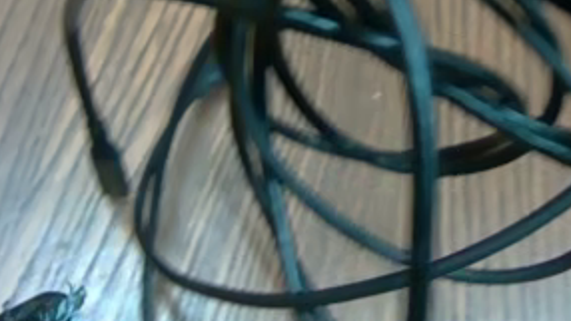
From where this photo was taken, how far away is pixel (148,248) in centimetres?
30.0 centimeters
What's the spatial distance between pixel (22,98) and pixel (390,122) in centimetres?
17.4 centimeters
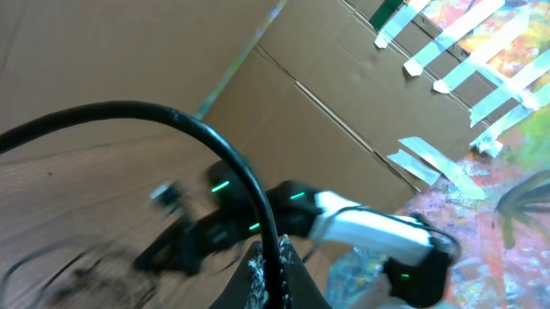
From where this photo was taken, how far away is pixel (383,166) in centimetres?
102.2 centimeters
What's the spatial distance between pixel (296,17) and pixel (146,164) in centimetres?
72.1 centimeters
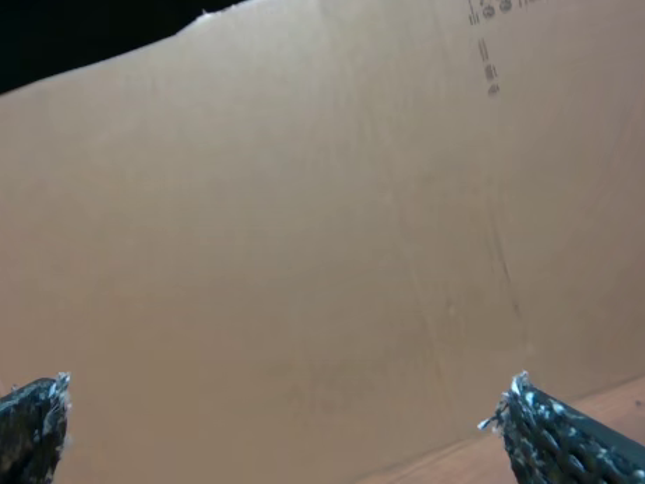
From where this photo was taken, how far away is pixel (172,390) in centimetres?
70.4 centimeters
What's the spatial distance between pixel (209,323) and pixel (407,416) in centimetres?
35.5 centimeters
